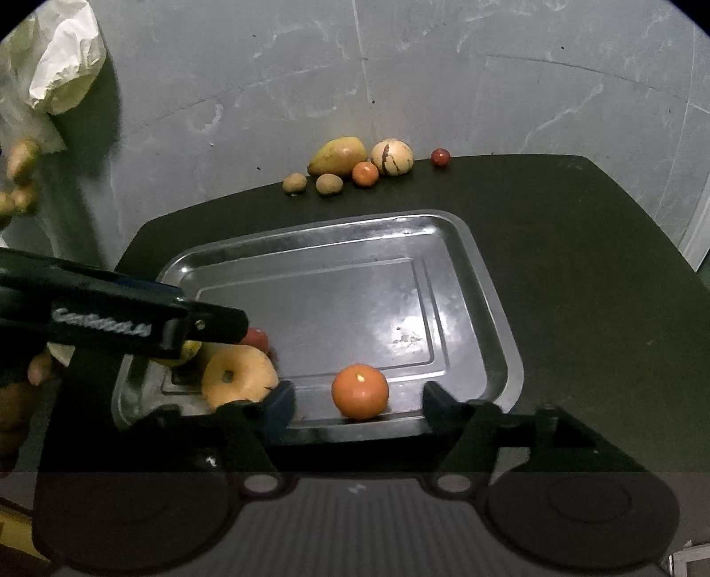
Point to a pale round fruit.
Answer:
(392, 156)

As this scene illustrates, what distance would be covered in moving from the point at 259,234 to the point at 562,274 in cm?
27.1

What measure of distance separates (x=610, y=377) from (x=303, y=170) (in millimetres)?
390

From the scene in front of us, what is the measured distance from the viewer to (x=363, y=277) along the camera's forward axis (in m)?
0.26

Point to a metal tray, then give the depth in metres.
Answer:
[448, 231], 0.269 metres

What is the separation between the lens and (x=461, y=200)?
31.0 cm

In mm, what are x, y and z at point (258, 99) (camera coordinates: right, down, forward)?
(-121, -242, 314)

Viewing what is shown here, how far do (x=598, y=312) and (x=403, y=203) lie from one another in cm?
20.9

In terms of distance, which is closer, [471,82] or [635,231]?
[635,231]

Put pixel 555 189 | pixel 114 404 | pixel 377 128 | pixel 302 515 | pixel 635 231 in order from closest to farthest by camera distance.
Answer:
1. pixel 302 515
2. pixel 114 404
3. pixel 635 231
4. pixel 555 189
5. pixel 377 128

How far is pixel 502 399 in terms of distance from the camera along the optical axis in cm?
15.8

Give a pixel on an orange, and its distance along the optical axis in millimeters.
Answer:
[360, 392], 159 millimeters

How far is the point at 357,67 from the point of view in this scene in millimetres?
298

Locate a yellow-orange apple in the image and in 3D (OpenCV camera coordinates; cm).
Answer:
(240,375), at (-6.7, 3.6, 16.9)

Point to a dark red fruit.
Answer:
(256, 338)

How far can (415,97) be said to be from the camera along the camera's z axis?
0.33 meters

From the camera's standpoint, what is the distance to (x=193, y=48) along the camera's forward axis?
0.25m

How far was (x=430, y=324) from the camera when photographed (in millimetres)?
220

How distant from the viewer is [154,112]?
29.9cm

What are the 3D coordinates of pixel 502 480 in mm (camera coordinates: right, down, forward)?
(26, 33, 53)

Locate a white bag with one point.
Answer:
(62, 67)

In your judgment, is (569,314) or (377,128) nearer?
(569,314)

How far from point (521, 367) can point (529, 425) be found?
95 millimetres
